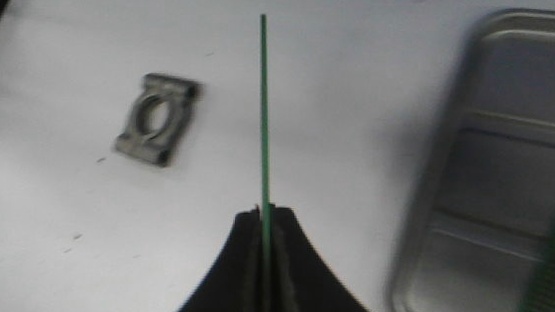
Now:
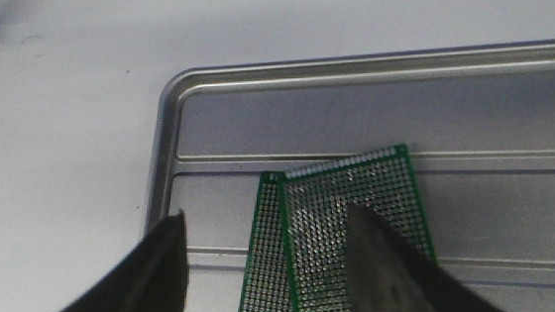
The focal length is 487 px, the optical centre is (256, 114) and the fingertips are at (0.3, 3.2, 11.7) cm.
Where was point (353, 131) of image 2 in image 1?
out of view
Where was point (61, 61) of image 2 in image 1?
out of view
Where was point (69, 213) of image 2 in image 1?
[330, 143]
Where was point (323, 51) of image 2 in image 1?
out of view
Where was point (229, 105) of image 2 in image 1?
[551, 60]
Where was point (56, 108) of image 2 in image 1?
[331, 29]
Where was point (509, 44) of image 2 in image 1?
out of view
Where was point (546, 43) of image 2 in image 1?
out of view
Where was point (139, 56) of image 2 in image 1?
out of view
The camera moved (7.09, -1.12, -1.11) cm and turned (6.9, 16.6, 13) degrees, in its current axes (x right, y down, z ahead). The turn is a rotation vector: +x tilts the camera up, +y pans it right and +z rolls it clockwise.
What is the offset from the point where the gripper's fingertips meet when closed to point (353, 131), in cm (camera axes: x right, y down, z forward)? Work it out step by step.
In image 1: out of view, so can't triangulate
Estimated depth: about 23.1 cm
Right of the camera = (x - centre x) * depth / focal length = (353 - 256) * 23.1 / 487 = 4.6 cm
Down from the camera = (y - centre y) * depth / focal length = (131 - 114) * 23.1 / 487 = 0.8 cm
From the fingertips = (right, down, depth) - fingertips = (4.6, 0.8, 23.1) - (0.3, 3.2, 11.7) = (4.3, -2.4, 11.4) cm
Is that point where the fingertips would close? no
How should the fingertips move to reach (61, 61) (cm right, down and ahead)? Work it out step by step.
In image 1: out of view, so can't triangulate
Estimated depth: about 30.2 cm
Right of the camera = (x - centre x) * depth / focal length = (61 - 256) * 30.2 / 487 = -12.1 cm
Down from the camera = (y - centre y) * depth / focal length = (61 - 114) * 30.2 / 487 = -3.3 cm
From the fingertips = (right, down, depth) - fingertips = (-12.1, -3.3, 30.2) - (0.3, 3.2, 11.7) = (-12.4, -6.5, 18.5) cm
Is that point where the fingertips would close? no
